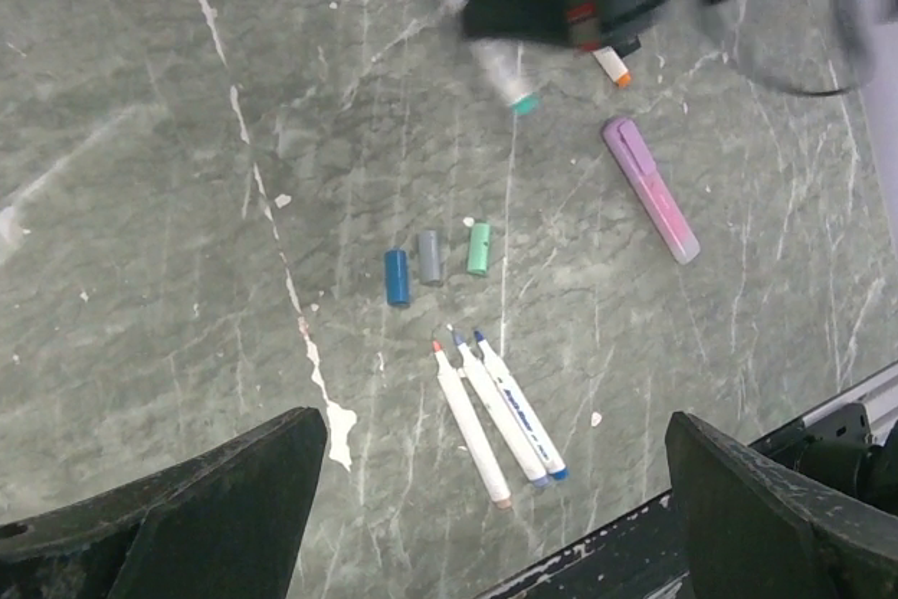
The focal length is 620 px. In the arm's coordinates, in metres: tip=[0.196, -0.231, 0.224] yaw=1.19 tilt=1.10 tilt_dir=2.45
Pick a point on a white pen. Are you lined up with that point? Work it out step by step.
White pen: at (446, 375)
Where the gripper would land if lowered straight down: (298, 422)
Gap right in the image: about 0.084 m
Gap up in the image: about 0.029 m
Image right, in the arm's axes = (cos(yaw), sin(yaw)) = (cos(1.19), sin(1.19)) = (0.372, 0.928)
Image up, in the arm's axes = (-sin(yaw), cos(yaw)) = (-0.928, 0.372)
Move = gap right * image right + gap up * image up = 0.084 * (0.372, 0.928) + 0.029 * (-0.928, 0.372) = (0.004, 0.089) m
New position = tip + move = (0.196, -0.231) + (0.004, 0.089) = (0.200, -0.142) m
Distance to move = sqrt(0.004^2 + 0.089^2) = 0.089 m
Lined up (within 0.02 m)? 0.089 >= 0.02, so no
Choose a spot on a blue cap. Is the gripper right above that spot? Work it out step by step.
Blue cap: at (396, 258)
Where the gripper would land if lowered straight down: (298, 422)
Gap right in the image: about 0.047 m
Gap up in the image: about 0.094 m
Image right, in the arm's axes = (cos(yaw), sin(yaw)) = (cos(1.19), sin(1.19)) = (0.372, 0.928)
Image up, in the arm's axes = (-sin(yaw), cos(yaw)) = (-0.928, 0.372)
Move = gap right * image right + gap up * image up = 0.047 * (0.372, 0.928) + 0.094 * (-0.928, 0.372) = (-0.070, 0.079) m
New position = tip + move = (0.196, -0.231) + (-0.070, 0.079) = (0.126, -0.152) m
Distance to move = sqrt((-0.070)^2 + 0.079^2) = 0.106 m
Lined up (within 0.02 m)? 0.106 >= 0.02, so no
